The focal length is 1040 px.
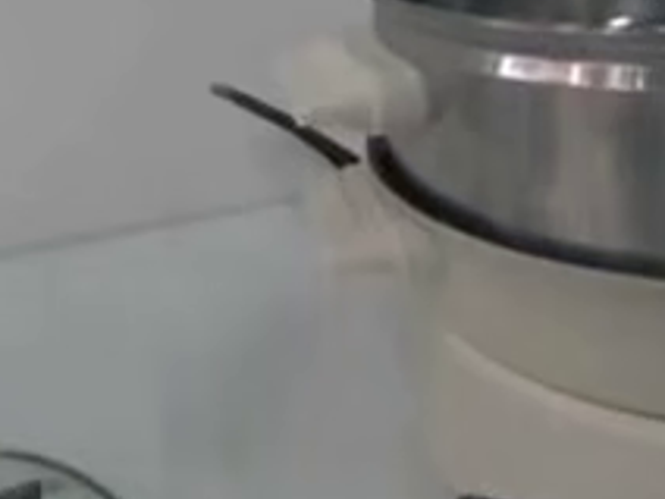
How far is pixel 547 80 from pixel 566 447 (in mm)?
126

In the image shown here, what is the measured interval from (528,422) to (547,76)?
0.405 feet

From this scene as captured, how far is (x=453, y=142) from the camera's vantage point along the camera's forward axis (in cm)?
32.6

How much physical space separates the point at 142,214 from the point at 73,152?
0.065 meters

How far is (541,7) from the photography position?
474 mm

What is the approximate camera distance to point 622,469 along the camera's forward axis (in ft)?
1.106

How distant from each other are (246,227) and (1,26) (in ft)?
0.671

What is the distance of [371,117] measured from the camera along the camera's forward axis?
1.116 ft

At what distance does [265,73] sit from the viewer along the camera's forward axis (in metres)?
0.685

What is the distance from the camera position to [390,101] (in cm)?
33.5

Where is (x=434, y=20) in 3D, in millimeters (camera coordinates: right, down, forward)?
(29, -68, 313)

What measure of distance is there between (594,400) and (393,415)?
0.168m

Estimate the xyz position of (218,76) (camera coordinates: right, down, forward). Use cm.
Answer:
(-7.7, -11.3, 67.9)

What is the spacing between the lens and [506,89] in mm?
300

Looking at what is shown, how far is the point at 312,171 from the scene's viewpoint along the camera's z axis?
717 millimetres

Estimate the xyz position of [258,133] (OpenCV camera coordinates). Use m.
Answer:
(-0.052, -0.078, 0.701)

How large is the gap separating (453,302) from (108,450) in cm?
21.0

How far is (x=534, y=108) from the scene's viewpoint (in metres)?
0.296
